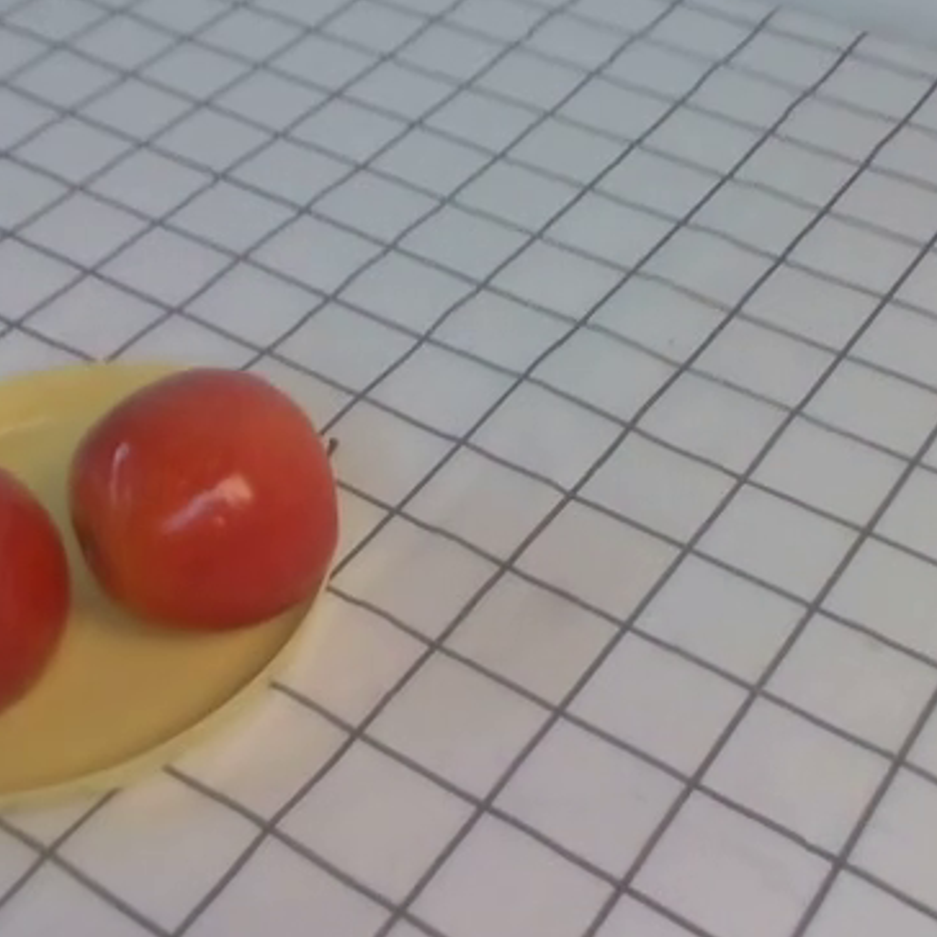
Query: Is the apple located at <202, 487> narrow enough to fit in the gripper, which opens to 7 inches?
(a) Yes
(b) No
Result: a
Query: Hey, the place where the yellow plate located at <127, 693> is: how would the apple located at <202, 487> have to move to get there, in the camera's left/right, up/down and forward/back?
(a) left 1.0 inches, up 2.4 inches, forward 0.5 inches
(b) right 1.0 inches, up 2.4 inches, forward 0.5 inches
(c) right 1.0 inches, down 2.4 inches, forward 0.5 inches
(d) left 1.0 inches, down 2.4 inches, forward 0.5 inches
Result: d
